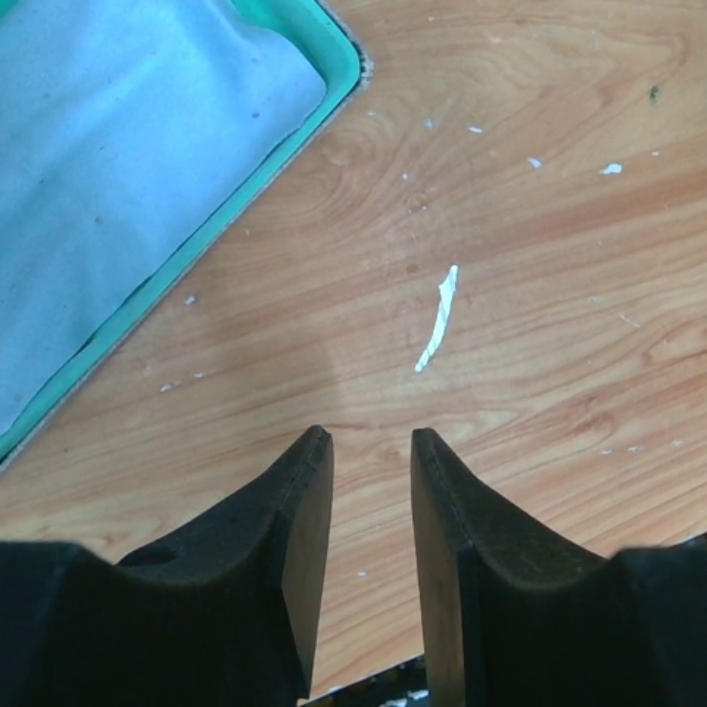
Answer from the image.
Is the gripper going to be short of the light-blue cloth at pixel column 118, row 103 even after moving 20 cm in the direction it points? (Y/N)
N
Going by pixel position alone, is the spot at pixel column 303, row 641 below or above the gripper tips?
below
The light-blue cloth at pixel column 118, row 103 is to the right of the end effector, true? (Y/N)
N
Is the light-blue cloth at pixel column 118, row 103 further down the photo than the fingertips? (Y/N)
N
